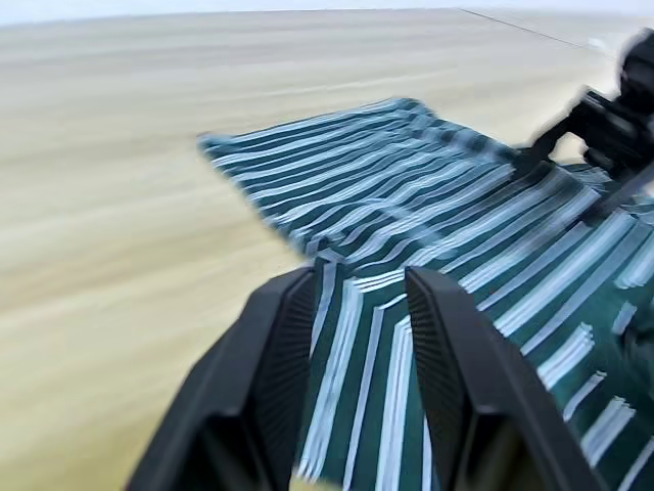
Q1. Let me know how far beyond pixel (541,339) pixel (262,189) sits along the viewing direction. Answer in inches. Reply in plain English.
A1. Pixel (262,189) is farther by 2.9 inches.

Q2. Let me know how far beyond pixel (424,476) pixel (321,342) sits along the viewing direction. Answer in inches. Reply in plain English.
A2. Pixel (321,342) is farther by 1.6 inches.

Q3. Let me know how far beyond pixel (37,446) pixel (15,365) sits along the viewing direction. Answer in inches. Reply in plain English.
A3. Pixel (15,365) is farther by 1.0 inches.

Q4. Depth of pixel (241,240) from the viewer (inches)? Reply in plain English.
A4. 9.6 inches, roughly.

